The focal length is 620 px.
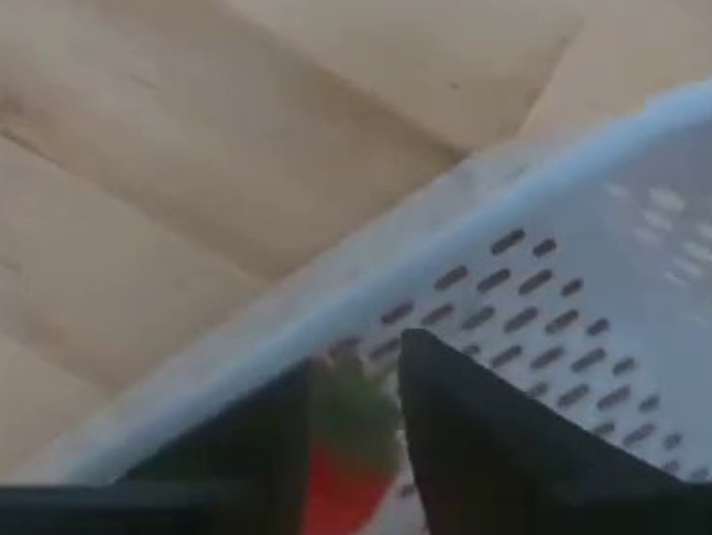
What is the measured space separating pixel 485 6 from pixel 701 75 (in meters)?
0.047

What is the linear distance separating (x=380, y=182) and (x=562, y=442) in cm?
7.9

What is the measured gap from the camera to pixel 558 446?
0.068 m

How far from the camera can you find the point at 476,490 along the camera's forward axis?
7.5 cm

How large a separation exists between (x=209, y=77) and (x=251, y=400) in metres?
0.083

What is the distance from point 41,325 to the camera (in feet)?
0.484

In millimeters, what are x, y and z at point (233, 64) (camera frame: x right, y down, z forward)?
(-27, -44, 131)

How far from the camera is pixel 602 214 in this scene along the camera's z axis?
13.4 centimetres

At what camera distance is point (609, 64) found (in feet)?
0.429

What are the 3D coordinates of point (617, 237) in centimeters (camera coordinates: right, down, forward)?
(5.5, -0.6, 13.5)

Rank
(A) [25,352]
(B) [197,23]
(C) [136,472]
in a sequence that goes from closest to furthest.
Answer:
(C) [136,472] → (B) [197,23] → (A) [25,352]

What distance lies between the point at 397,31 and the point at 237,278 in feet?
0.212

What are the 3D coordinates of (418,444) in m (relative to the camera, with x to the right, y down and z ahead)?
(0.009, 0.026, 0.095)

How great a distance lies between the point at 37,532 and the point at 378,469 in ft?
0.365

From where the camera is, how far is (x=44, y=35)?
13.0 cm

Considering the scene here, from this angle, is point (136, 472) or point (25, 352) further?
point (25, 352)

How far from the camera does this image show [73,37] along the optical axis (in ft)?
0.426

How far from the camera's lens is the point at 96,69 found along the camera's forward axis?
131 mm

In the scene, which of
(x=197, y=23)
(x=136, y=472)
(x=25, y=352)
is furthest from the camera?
(x=25, y=352)

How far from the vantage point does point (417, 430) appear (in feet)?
0.314

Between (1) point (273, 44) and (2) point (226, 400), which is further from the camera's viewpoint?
(1) point (273, 44)

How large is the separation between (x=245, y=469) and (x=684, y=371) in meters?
0.122

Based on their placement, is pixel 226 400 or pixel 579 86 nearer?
pixel 226 400
